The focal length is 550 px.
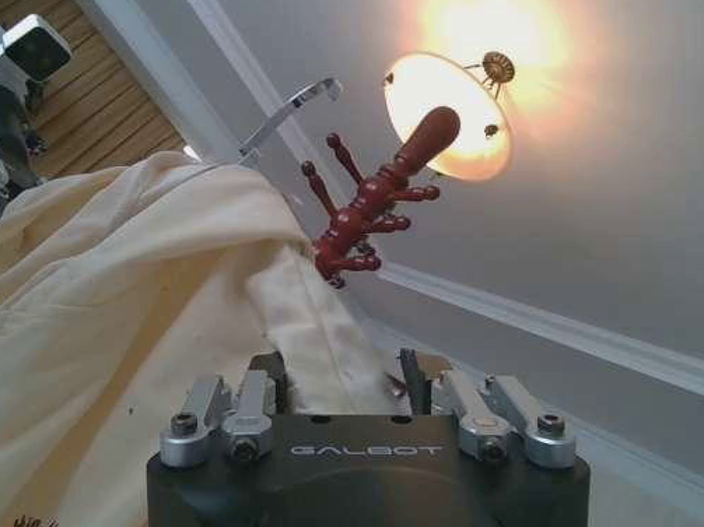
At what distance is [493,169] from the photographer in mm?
1971

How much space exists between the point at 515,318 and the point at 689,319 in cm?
110.9

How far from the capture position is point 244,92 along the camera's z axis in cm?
374.3

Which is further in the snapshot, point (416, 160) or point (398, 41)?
point (398, 41)

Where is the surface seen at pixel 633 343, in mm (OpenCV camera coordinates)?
(1466, 415, 2949)

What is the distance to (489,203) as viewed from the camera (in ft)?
9.556

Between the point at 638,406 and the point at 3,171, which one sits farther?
the point at 638,406

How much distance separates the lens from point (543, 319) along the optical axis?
3379 millimetres

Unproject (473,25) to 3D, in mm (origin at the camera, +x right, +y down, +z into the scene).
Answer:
(464, -911, 2078)

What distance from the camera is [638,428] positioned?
3.360 metres

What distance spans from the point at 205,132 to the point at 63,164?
3.937ft

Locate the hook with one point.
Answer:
(287, 112)

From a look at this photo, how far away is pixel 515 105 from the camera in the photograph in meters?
2.238

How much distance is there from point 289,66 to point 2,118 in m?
3.061

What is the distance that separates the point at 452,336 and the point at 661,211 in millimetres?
2395

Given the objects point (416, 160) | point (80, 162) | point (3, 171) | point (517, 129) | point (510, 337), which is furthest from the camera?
point (80, 162)

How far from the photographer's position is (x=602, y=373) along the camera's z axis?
317.4cm

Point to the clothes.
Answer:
(91,295)

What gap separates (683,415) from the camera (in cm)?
290.3
